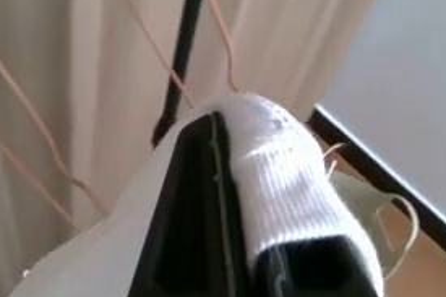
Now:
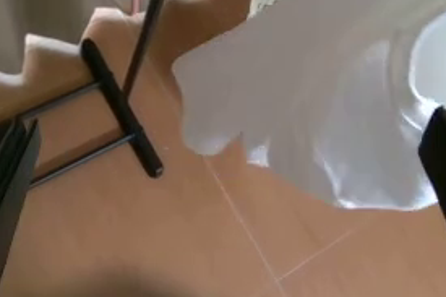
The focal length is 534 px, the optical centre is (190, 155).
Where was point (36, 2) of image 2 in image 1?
[29, 240]
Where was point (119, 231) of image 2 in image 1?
out of view
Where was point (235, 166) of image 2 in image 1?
out of view
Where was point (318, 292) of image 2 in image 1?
out of view
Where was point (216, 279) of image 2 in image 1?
out of view
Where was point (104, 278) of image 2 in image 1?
out of view
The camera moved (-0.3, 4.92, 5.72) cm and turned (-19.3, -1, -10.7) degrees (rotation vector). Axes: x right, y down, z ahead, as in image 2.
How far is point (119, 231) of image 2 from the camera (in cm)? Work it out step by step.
Same point in image 1: out of view, so can't triangulate
Depth ≈ 129.1 cm
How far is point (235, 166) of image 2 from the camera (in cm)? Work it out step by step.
Same point in image 1: out of view, so can't triangulate
Depth ≈ 140.4 cm
